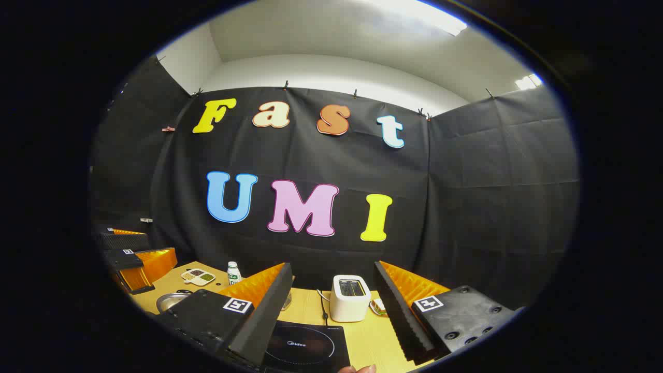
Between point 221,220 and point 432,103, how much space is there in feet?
7.757

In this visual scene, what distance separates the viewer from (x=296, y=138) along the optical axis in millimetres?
986

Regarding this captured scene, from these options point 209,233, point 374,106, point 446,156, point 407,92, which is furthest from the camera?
point 407,92

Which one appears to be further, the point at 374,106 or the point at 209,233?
the point at 374,106

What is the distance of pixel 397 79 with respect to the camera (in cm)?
142.8

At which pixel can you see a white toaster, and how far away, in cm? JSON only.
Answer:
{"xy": [350, 298], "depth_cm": 44.0}

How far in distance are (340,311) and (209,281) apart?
0.633 m

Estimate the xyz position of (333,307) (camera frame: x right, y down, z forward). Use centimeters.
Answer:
(0.5, 47.7, 45.9)

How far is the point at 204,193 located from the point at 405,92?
7.023 ft

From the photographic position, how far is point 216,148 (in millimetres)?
834

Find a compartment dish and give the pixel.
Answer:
(197, 276)

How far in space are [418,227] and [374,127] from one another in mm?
817

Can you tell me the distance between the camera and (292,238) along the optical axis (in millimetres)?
893

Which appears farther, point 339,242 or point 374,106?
point 374,106

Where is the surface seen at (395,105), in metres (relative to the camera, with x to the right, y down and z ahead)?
(0.503, -0.763, 1.091)

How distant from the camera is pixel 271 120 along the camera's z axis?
96.5cm

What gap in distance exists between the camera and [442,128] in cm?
94.4

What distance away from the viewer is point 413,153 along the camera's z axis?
1022 millimetres

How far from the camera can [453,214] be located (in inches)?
30.70
